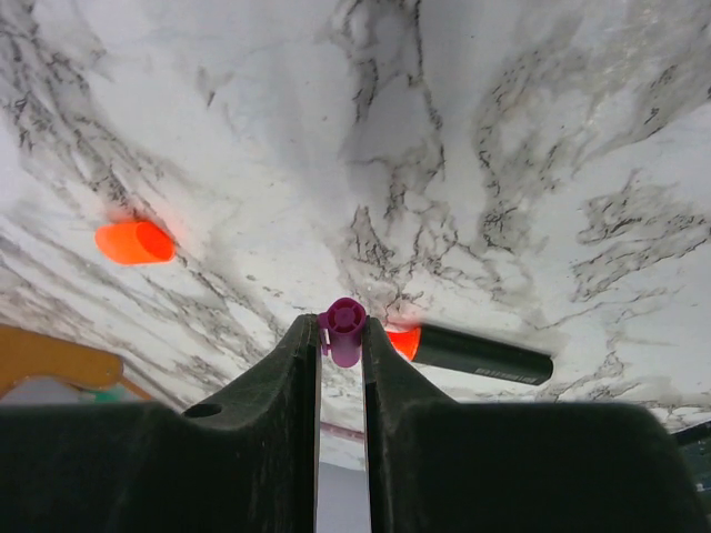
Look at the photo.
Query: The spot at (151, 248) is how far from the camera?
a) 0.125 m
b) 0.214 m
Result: b) 0.214 m
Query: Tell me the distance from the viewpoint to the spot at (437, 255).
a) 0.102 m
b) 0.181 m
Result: b) 0.181 m
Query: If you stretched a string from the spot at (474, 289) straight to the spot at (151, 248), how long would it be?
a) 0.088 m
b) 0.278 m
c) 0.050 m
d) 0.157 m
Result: d) 0.157 m
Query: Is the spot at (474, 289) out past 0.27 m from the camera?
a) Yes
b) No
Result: b) No
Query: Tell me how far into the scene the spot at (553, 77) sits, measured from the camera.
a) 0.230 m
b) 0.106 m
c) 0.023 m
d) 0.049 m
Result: b) 0.106 m
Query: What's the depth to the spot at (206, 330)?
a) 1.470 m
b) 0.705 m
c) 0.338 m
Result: c) 0.338 m
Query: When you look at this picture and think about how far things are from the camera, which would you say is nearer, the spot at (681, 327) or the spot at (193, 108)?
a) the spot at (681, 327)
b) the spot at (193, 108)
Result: b) the spot at (193, 108)
